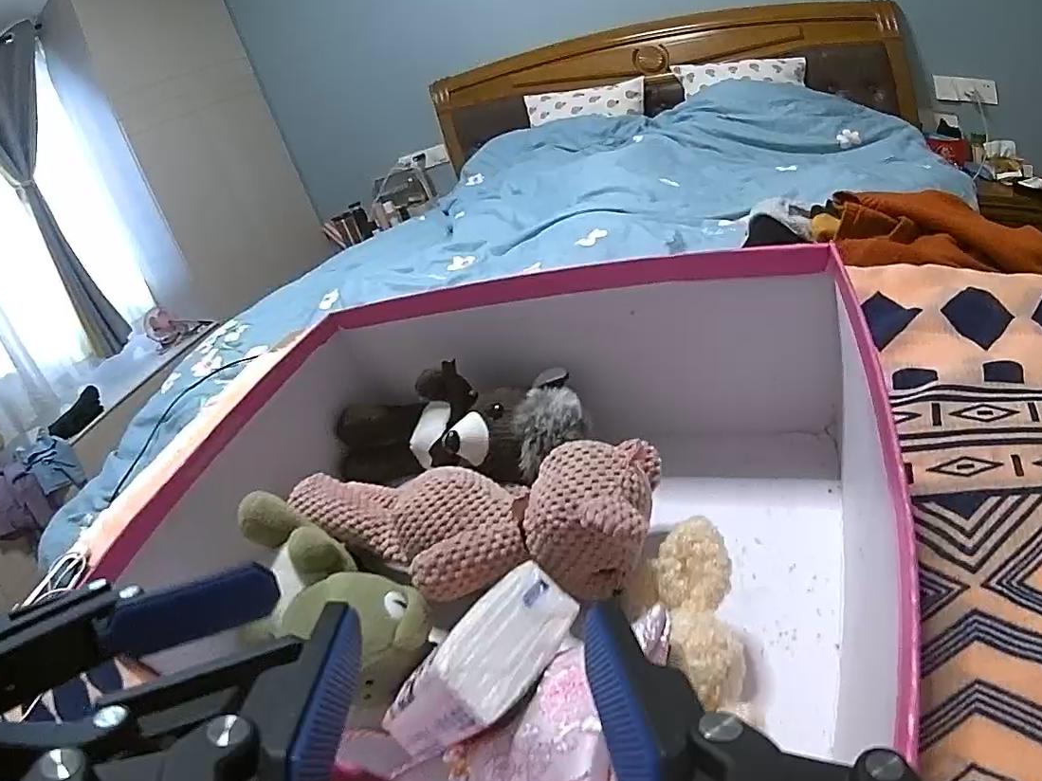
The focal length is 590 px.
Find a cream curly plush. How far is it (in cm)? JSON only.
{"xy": [693, 590], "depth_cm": 18.2}
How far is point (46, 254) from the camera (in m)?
1.892
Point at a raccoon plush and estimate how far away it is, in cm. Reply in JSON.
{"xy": [466, 426], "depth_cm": 29.1}
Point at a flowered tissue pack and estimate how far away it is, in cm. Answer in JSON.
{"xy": [493, 653], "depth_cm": 16.2}
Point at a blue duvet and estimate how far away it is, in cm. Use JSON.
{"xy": [633, 182], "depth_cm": 109.6}
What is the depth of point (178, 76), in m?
1.976
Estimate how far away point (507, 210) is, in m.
1.335
